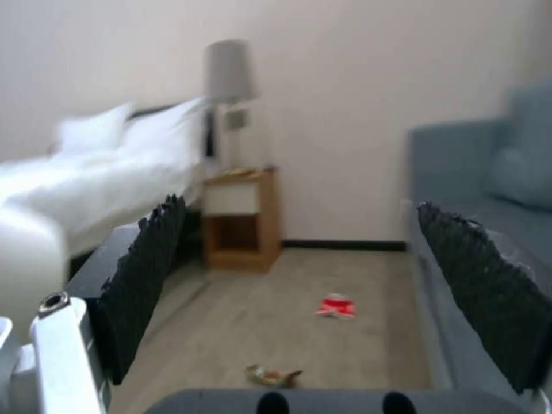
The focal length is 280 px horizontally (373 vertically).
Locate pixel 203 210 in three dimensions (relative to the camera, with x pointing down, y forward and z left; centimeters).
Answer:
(0.9, 176.9, 45.9)

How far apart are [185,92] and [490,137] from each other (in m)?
1.98

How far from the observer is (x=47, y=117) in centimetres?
270.5

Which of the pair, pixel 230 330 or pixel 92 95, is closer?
pixel 230 330

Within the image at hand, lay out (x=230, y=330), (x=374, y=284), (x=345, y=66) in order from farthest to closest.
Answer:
(x=345, y=66) > (x=374, y=284) > (x=230, y=330)

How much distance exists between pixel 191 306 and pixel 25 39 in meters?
2.71

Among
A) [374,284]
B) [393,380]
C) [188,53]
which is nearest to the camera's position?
[393,380]

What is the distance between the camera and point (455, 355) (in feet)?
1.55

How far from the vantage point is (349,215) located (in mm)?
1859

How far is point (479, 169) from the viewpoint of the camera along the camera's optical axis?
4.663 ft

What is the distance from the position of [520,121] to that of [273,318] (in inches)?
50.79

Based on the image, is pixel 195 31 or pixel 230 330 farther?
pixel 195 31

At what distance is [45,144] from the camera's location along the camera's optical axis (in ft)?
9.16

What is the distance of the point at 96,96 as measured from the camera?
2.45 meters

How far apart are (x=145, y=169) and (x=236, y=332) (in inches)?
30.20

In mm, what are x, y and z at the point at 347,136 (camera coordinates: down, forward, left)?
(-346, 1801, -457)

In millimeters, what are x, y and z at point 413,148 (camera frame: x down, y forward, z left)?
(-253, 1563, -768)

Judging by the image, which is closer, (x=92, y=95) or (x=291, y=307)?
(x=291, y=307)

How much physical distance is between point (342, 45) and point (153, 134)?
4.387 ft

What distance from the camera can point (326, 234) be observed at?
1.93 meters

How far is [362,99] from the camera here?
1737mm

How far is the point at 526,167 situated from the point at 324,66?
1115mm

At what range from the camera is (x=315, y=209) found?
1.93 m
